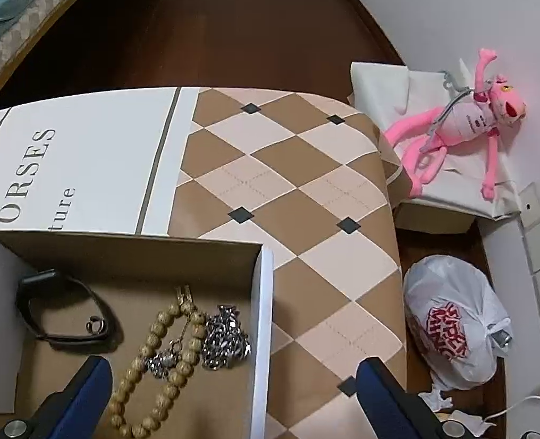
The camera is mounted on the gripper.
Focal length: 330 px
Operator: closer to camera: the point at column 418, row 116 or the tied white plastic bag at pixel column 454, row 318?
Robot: The tied white plastic bag at pixel column 454, row 318 is in front.
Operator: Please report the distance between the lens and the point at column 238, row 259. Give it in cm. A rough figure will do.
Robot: 17 centimetres or so.
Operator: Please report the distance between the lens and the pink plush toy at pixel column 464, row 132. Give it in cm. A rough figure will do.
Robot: I'd estimate 63 centimetres.
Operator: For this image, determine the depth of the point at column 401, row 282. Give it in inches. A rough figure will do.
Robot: 9 inches, roughly.
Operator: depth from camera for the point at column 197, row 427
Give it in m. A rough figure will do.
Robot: Depth: 0.17 metres.
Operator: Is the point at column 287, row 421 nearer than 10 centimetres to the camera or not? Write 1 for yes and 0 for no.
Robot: 0
